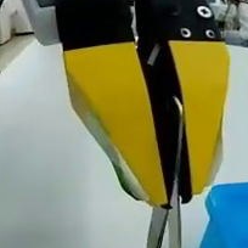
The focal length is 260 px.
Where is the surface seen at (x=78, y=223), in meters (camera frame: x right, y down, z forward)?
(-0.034, 0.071, 0.175)

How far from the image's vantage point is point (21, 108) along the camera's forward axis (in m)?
0.324

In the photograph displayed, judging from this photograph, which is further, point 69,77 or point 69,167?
point 69,167

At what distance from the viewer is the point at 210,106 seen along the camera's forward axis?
0.238ft

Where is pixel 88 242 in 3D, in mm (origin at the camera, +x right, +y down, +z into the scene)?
(-26, 80, 161)

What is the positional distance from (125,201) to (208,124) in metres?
0.140

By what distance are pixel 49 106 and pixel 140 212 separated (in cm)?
20.3

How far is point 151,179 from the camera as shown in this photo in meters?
0.068

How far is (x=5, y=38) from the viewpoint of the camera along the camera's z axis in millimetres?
3799

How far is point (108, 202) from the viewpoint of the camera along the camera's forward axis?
193 millimetres

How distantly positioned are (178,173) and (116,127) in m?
0.022

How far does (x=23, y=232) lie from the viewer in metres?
0.164

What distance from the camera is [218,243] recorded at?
121 mm

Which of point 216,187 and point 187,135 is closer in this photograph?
point 187,135

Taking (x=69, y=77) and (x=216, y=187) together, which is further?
(x=216, y=187)

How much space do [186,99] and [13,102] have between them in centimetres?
32.0

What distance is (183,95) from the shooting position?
0.072m

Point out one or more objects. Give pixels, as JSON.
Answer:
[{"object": "tweezers", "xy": [157, 234]}]
